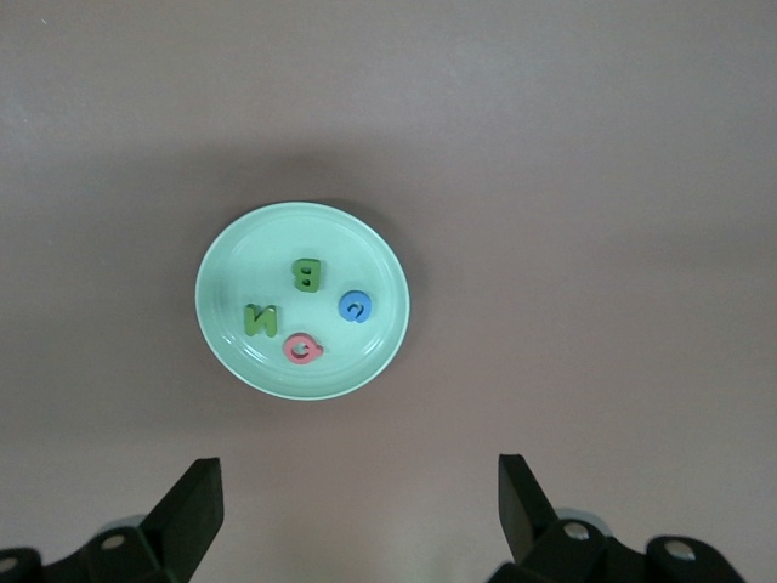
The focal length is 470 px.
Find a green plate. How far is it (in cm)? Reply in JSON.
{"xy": [249, 267], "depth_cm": 44.6}
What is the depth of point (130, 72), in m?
0.39
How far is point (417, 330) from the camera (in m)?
0.48
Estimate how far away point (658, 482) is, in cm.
55.9
